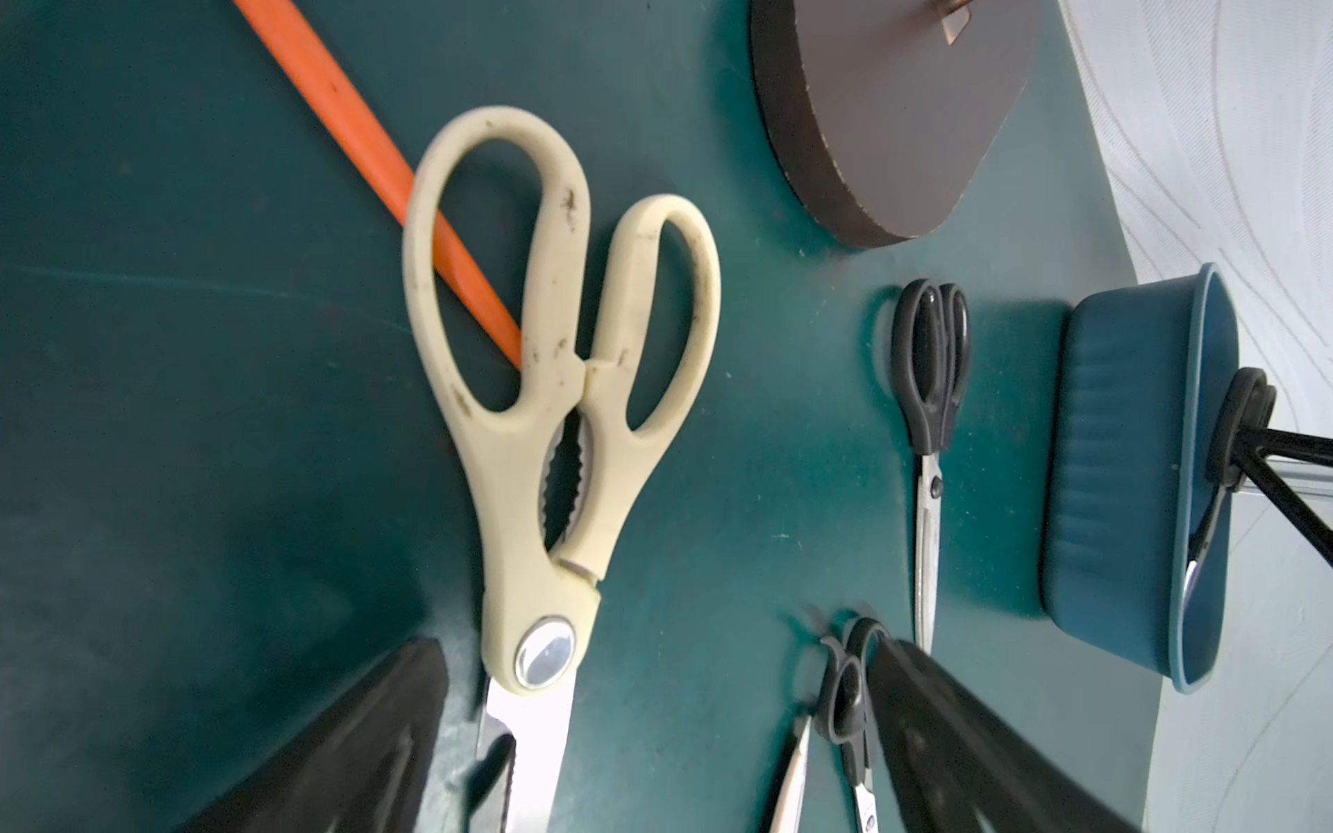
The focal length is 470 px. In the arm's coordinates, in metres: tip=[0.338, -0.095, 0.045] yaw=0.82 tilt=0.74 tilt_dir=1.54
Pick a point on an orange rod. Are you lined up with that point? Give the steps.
Orange rod: pixel (483, 299)
Going straight down, the gripper lands at: (604, 622)
Error right in the picture ≈ -0.027 m
Error up in the picture ≈ 0.073 m
Picture right, in the arm's axes = (cos(yaw), sin(yaw)) = (cos(0.82), sin(0.82)) = (0.682, 0.731)
Picture up, in the arm's axes = (-sin(yaw), cos(yaw)) = (-0.731, 0.682)
Move = error right × picture right + error up × picture up = -0.027 × (0.682, 0.731) + 0.073 × (-0.731, 0.682) = (-0.072, 0.030) m
Goal = tip + move = (0.338, -0.095) + (-0.072, 0.030) = (0.266, -0.065) m
Distance to move = √((-0.072)² + 0.030²) = 0.078 m
Lined up (within 0.02 m)? 0.078 ≥ 0.02, so no
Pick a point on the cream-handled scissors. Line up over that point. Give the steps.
Cream-handled scissors: pixel (539, 602)
Going straight down, the gripper lands at: (604, 622)
Error right in the picture ≈ -0.017 m
Error up in the picture ≈ 0.009 m
Picture right, in the arm's axes = (cos(yaw), sin(yaw)) = (cos(0.82), sin(0.82)) = (0.682, 0.731)
Picture up, in the arm's axes = (-sin(yaw), cos(yaw)) = (-0.731, 0.682)
Move = error right × picture right + error up × picture up = -0.017 × (0.682, 0.731) + 0.009 × (-0.731, 0.682) = (-0.018, -0.006) m
Goal = tip + move = (0.338, -0.095) + (-0.018, -0.006) = (0.320, -0.101) m
Distance to move = √((-0.018)² + (-0.006)²) = 0.019 m
Lined up to begin with (within 0.02 m)? 0.019 < 0.02, so yes
